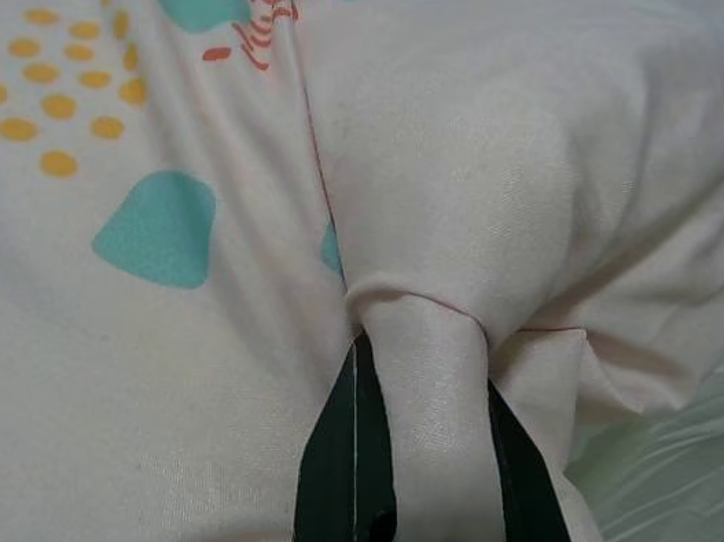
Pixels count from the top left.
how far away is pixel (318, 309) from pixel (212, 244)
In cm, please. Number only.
2.6
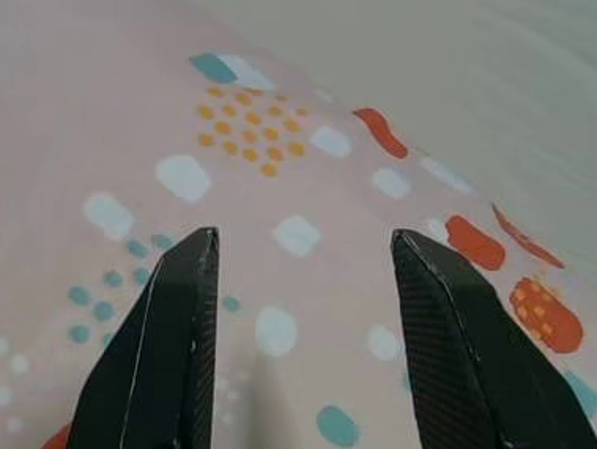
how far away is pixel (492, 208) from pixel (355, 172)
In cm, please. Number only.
7.2
